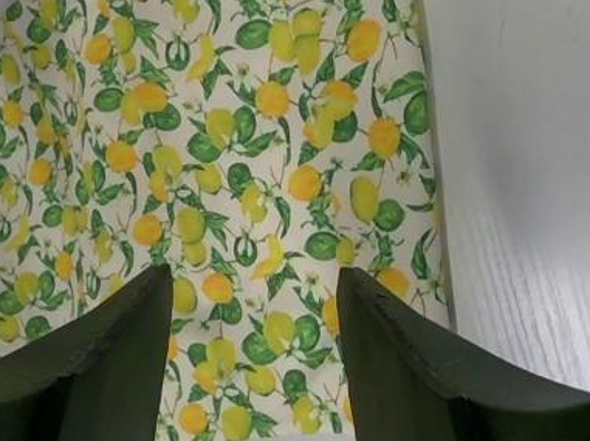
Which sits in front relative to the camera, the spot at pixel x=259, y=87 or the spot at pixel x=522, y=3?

The spot at pixel x=522, y=3 is closest.

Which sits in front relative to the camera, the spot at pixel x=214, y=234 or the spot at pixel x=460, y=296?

The spot at pixel x=460, y=296 is closest.

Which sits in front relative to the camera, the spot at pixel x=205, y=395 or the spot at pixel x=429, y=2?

The spot at pixel x=429, y=2 is closest.

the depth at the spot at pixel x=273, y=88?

Somewhere near 35.2 cm.

